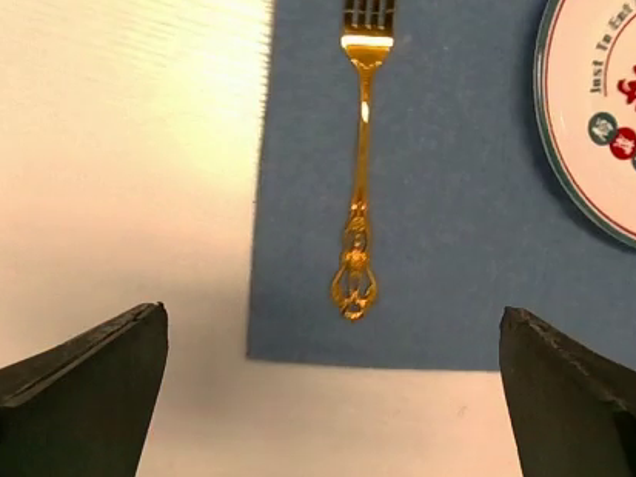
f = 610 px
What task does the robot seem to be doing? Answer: Setting a table
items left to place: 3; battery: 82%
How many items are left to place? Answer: 3 items
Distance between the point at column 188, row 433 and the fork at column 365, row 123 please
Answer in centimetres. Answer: About 20 cm.
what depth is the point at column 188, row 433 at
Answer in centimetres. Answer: About 34 cm.
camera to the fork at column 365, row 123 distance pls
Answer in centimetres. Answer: About 33 cm.
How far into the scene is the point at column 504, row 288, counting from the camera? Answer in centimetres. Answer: About 35 cm.
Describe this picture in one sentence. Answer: A gold fork with an ornate handle lies on a dark blue-grey mat beside a partly visible white plate with a printed rim, with two dark gripper fingers at the bottom corners.
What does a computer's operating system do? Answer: It manages the computer's hardware and lets other programs run.
